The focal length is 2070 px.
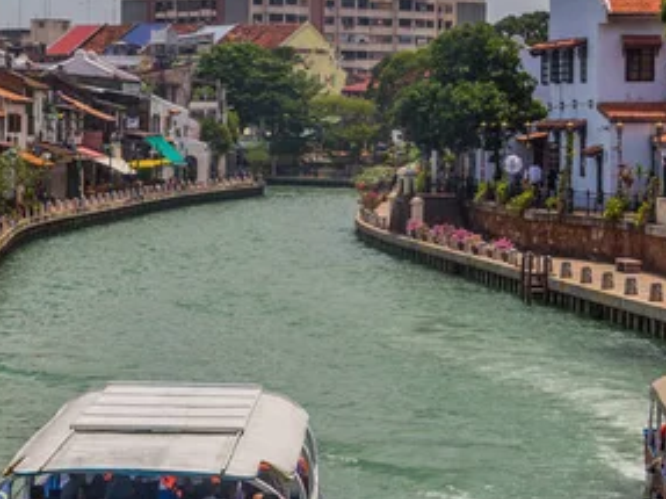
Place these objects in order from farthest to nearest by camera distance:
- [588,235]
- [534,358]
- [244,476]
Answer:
1. [588,235]
2. [534,358]
3. [244,476]

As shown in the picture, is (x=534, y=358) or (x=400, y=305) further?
(x=400, y=305)

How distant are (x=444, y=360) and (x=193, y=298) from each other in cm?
1835

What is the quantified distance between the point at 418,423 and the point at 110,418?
15.0m

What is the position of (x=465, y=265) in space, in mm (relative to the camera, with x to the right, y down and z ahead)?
(4856, 598, 76481)

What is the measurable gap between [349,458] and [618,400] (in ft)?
30.1

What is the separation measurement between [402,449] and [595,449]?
3423 millimetres

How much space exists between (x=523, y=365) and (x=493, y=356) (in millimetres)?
2022

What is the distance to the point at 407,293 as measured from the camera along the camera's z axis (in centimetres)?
6878

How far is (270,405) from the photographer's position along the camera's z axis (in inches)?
1049

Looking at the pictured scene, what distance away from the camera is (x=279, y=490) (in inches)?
919

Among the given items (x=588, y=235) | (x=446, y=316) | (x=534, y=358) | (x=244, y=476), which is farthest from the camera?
(x=588, y=235)

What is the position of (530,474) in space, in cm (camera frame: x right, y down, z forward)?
(324, 370, 3427)

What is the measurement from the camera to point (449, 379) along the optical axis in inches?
1811

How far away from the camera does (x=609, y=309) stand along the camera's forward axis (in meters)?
58.7

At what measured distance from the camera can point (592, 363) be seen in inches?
1931

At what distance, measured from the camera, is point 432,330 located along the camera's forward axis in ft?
186

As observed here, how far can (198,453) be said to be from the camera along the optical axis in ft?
76.7

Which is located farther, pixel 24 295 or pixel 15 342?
pixel 24 295

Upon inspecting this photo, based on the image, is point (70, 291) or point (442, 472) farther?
point (70, 291)

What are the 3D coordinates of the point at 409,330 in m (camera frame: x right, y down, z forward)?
(2.08, 2.21, 56.49)

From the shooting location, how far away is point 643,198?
236 feet

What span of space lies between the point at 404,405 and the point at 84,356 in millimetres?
11201
